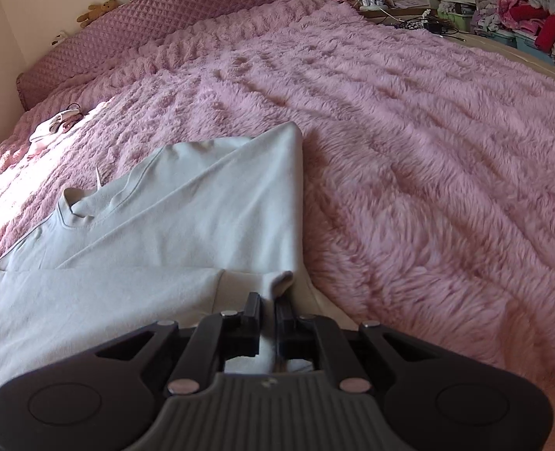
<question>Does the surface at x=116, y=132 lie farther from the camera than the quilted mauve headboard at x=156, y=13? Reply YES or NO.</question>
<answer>NO</answer>
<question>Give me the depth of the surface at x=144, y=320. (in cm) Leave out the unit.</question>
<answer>14.4</answer>
